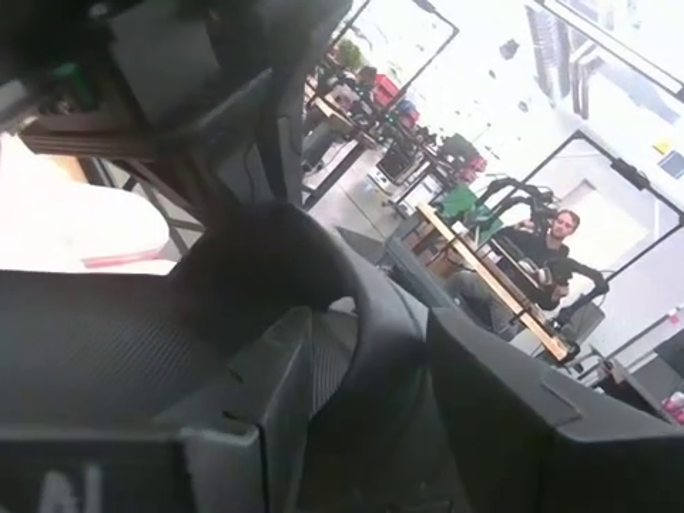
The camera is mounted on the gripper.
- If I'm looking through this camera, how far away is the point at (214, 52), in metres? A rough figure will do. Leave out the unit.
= 0.10
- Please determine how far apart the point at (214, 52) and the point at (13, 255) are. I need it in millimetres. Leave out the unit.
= 205
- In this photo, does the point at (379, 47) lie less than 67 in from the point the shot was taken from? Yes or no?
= No
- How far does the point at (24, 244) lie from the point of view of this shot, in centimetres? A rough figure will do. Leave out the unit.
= 25
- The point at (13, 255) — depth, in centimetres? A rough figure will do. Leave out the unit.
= 24
